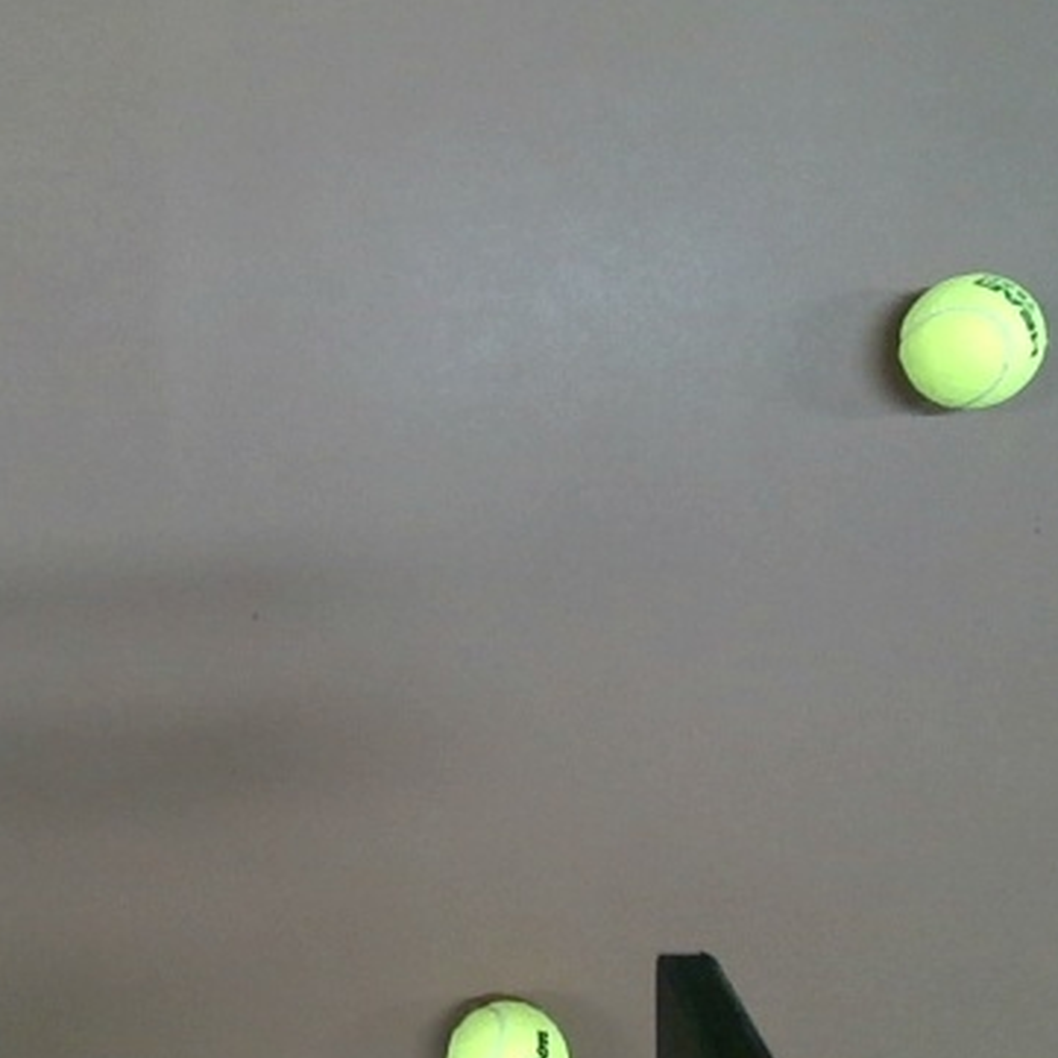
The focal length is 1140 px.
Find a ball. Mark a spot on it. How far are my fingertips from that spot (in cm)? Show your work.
Where the fingertips would meet: at (324, 974), depth ≈ 16.4 cm
Ball: at (974, 338), depth ≈ 54.9 cm
Forward = object depth - fingertip depth = 54.9 - 16.4 = 38.5 cm
Right of the fingertips ≈ 29.1 cm
Down from the fingertips ≈ -16.9 cm
Total distance = √(forward² + right² + down²) = √(38.5² + 29.1² + (-16.9)²) = 51.1 cm
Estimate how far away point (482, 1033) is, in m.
0.614
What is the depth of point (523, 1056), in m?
0.602
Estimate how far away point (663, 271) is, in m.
0.593
